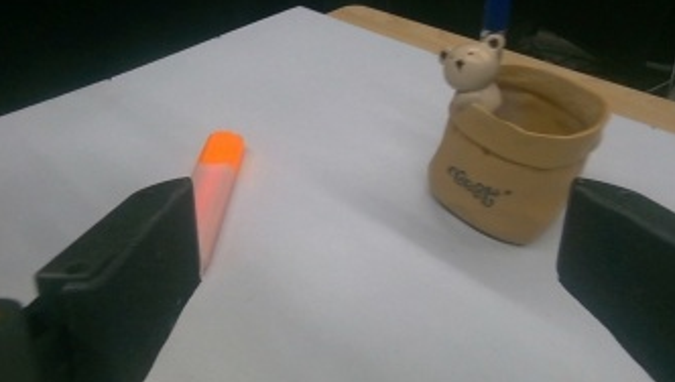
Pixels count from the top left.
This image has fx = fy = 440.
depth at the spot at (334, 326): 0.22 m
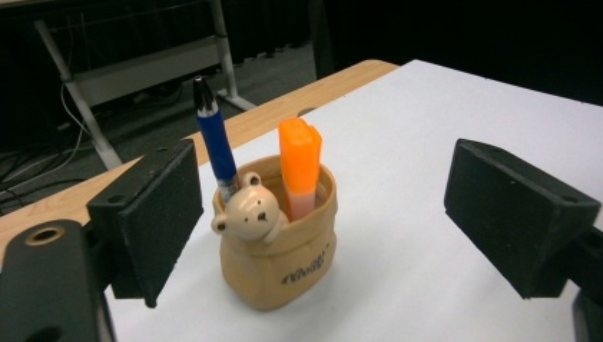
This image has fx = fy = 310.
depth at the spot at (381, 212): 0.28 m
